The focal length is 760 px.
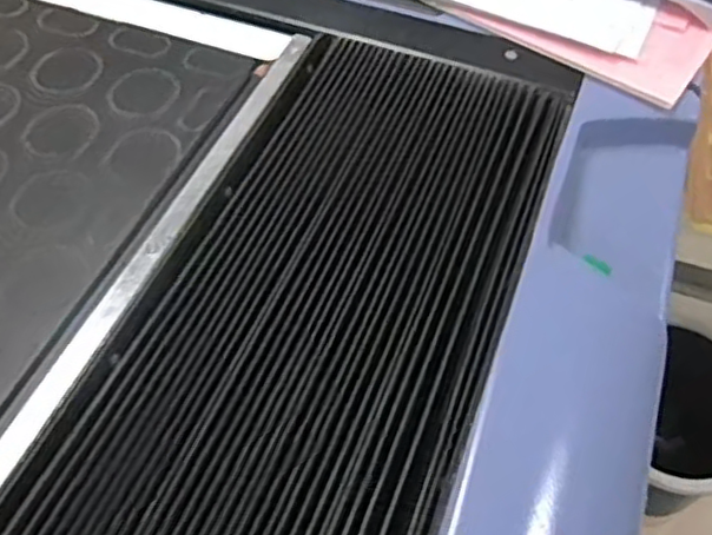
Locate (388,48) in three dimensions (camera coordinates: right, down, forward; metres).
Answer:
(0.023, -0.145, 0.485)

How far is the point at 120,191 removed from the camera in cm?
43.6

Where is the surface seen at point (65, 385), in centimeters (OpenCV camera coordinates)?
(-12.8, 5.0, 37.5)

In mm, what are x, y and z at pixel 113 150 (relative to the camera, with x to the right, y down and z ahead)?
(-136, -71, 452)

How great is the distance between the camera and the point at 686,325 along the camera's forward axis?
1.08 m

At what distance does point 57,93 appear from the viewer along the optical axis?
0.48 metres

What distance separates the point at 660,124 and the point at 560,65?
75 mm

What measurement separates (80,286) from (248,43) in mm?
192

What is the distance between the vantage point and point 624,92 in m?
0.45

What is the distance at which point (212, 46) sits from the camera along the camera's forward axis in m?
0.50

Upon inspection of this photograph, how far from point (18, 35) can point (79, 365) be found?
25.2 cm

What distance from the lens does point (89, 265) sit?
0.41 meters

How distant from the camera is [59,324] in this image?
1.295 feet

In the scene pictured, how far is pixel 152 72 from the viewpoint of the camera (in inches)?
19.10

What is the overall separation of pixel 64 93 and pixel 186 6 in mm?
103

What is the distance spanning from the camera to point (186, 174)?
0.44 metres
